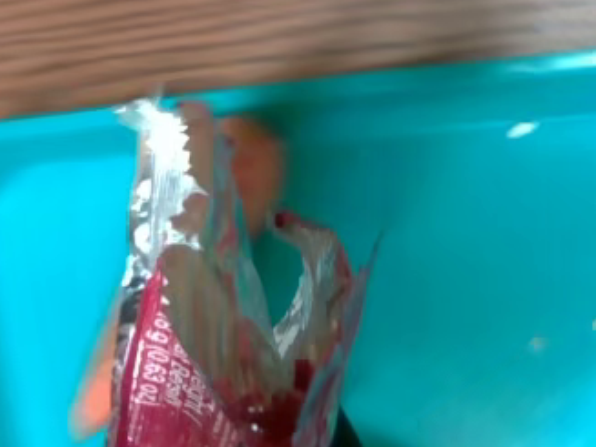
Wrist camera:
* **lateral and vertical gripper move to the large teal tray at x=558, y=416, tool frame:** Right: 0.07 m and down: 0.05 m
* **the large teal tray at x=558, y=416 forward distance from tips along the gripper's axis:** 0.05 m
